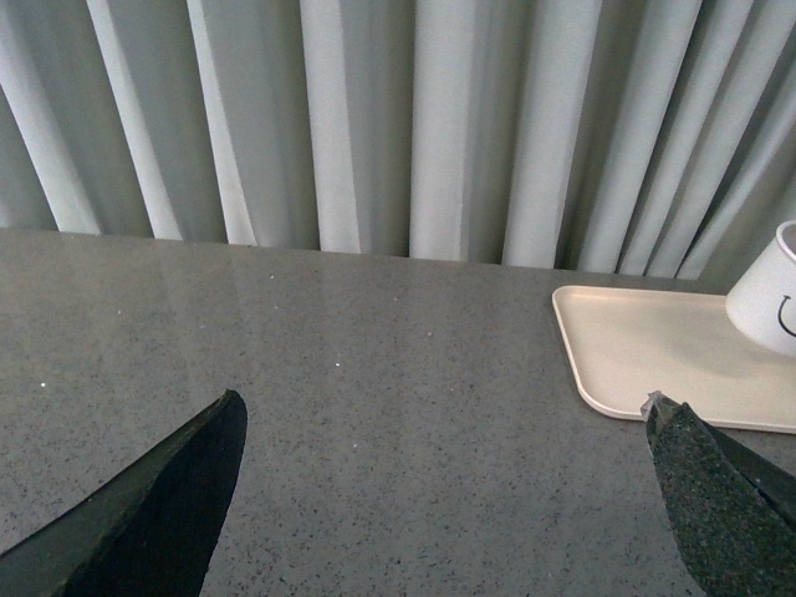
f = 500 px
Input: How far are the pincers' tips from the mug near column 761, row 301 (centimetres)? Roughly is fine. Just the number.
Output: 41
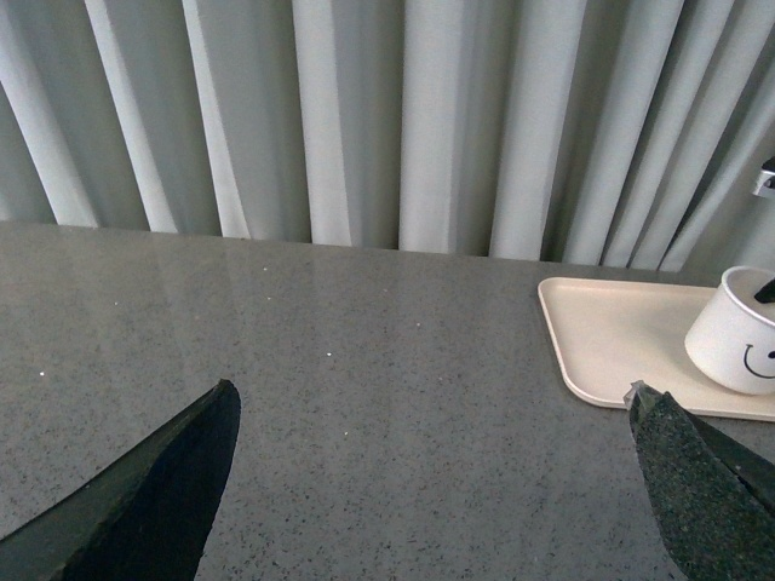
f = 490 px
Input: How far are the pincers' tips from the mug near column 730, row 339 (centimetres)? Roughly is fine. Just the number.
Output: 42
